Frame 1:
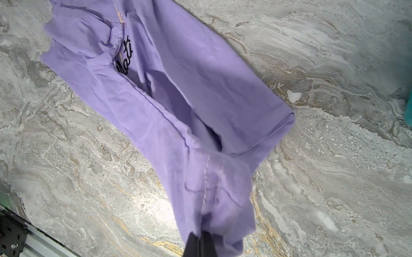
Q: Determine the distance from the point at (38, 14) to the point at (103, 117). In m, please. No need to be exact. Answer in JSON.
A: {"value_m": 0.31}
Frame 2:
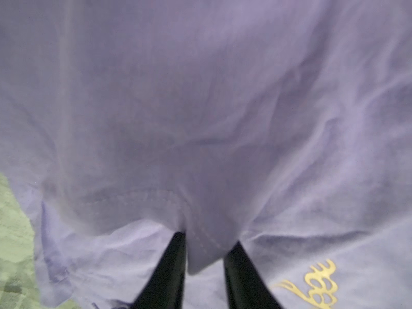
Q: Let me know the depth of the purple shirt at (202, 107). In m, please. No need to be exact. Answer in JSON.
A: {"value_m": 0.07}
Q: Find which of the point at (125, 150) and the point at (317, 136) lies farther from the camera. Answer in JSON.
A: {"value": "point at (125, 150)"}
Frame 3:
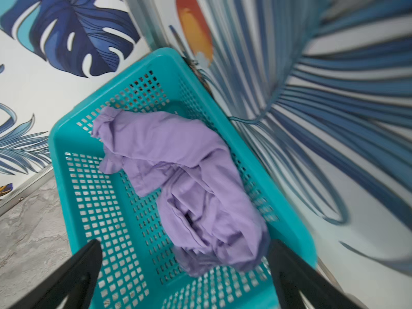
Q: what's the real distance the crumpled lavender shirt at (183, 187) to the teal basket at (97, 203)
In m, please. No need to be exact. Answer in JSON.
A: {"value_m": 0.15}
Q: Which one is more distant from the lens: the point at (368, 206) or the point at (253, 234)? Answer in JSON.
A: {"value": "point at (253, 234)"}
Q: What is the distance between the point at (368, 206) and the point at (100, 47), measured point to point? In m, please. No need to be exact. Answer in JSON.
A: {"value_m": 0.38}
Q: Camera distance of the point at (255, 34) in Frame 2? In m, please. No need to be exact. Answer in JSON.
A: {"value_m": 0.06}
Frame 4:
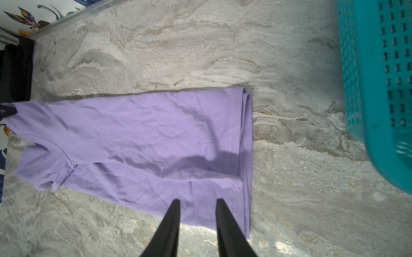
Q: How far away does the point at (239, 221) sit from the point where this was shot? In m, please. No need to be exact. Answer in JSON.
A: {"value_m": 0.22}
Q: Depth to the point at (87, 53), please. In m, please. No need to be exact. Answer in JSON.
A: {"value_m": 0.39}
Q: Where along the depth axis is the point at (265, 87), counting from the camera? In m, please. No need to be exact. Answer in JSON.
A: {"value_m": 0.23}
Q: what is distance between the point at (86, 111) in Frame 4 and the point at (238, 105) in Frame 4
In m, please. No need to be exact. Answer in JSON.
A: {"value_m": 0.36}
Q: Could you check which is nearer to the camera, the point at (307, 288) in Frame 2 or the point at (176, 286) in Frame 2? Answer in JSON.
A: {"value": "point at (176, 286) in Frame 2"}
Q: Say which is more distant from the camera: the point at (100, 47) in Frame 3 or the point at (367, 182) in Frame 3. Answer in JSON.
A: {"value": "point at (100, 47) in Frame 3"}
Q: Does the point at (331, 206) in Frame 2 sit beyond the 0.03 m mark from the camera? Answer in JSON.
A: {"value": true}
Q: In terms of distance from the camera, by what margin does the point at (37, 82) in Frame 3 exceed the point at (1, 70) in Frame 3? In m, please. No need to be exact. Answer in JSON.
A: {"value_m": 0.04}
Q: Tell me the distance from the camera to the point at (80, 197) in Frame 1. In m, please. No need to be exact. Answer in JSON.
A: {"value_m": 0.38}
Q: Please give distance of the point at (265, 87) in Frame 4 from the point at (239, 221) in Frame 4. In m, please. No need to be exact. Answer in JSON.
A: {"value_m": 0.20}
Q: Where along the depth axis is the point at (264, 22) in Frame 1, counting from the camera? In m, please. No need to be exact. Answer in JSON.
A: {"value_m": 0.32}
